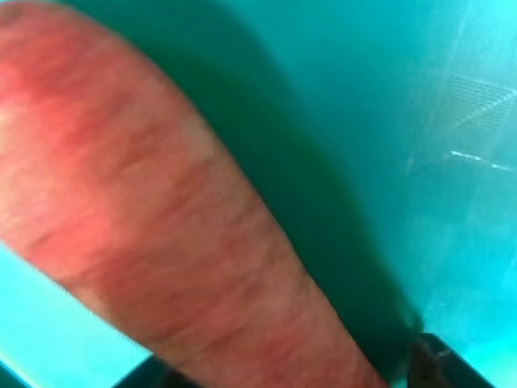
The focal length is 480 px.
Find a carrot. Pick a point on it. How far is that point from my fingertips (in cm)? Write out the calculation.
Where the fingertips would meet: pixel (304, 354), depth: about 9.5 cm
Carrot: pixel (131, 212), depth: about 6.0 cm
Ahead = object depth - fingertip depth = 6.0 - 9.5 = -3.5 cm
Right of the fingertips: about -2.1 cm
Down from the fingertips: about -3.0 cm
Distance = sqrt(ahead^2 + right^2 + down^2) = sqrt((-3.5)^2 + (-2.1)^2 + (-3.0)^2) = 5.1 cm
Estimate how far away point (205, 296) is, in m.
0.066
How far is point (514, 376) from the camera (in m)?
0.102
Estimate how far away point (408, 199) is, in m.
0.084
